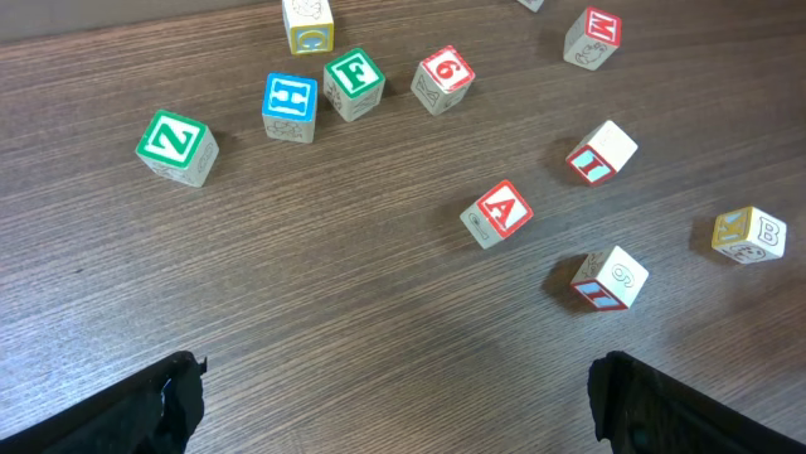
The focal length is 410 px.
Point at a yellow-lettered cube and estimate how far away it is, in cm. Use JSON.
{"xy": [749, 236], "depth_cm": 29.2}
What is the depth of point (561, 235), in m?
0.296
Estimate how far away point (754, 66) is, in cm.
38.5
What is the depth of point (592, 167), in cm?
29.8
